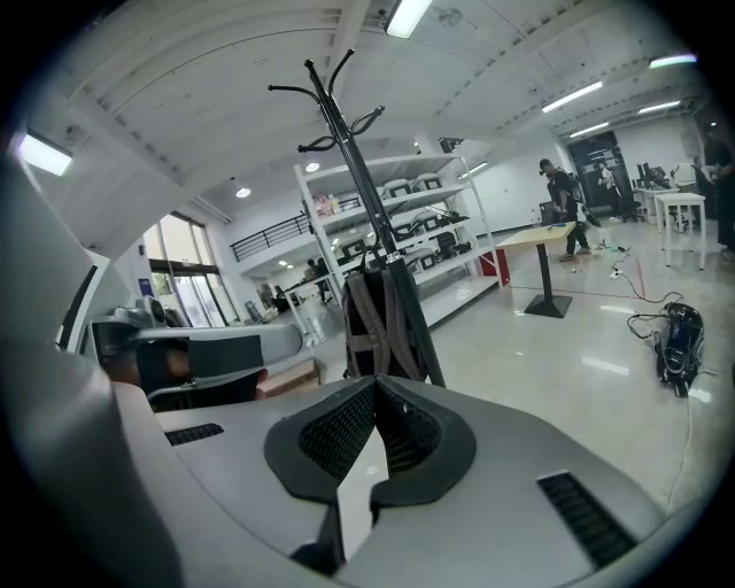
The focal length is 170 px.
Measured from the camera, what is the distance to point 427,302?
2.207m

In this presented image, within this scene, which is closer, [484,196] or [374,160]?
[374,160]

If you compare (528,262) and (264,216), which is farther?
(264,216)

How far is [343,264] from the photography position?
4.989 ft

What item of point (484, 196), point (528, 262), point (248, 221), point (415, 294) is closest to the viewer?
point (415, 294)

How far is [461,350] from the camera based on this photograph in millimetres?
1388

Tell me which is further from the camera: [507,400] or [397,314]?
[507,400]

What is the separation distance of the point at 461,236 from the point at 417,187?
1.113m

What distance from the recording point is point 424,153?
2227mm

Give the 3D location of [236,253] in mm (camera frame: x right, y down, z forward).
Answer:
(-5697, -1591, 5935)

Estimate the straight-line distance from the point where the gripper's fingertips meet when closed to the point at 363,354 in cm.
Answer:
51.4

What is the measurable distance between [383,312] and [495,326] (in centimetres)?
147.0

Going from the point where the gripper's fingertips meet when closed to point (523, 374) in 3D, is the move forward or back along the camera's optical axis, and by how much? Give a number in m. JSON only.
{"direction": "forward", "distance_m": 0.764}

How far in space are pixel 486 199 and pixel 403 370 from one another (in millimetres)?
6660

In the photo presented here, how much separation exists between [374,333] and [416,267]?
1425 mm

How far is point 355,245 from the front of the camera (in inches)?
65.62

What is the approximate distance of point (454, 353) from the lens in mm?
1399

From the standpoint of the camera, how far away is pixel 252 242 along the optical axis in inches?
239.89

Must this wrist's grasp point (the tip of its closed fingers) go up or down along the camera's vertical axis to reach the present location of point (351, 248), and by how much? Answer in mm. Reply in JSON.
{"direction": "up", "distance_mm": 478}

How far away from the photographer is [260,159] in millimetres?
1737

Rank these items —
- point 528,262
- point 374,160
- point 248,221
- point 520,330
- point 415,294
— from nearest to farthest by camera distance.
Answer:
point 415,294 → point 520,330 → point 374,160 → point 528,262 → point 248,221

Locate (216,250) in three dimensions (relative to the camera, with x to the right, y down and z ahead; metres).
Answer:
(-5.690, -1.476, 4.880)

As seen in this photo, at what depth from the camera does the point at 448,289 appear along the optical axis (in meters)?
2.355

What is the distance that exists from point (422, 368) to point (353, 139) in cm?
75.7

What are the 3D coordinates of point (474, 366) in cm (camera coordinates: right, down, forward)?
(76.5, 57.4, 115.4)

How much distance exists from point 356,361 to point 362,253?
126.4 centimetres

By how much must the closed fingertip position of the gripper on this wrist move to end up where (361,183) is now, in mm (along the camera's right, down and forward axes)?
(-29, -351, 322)
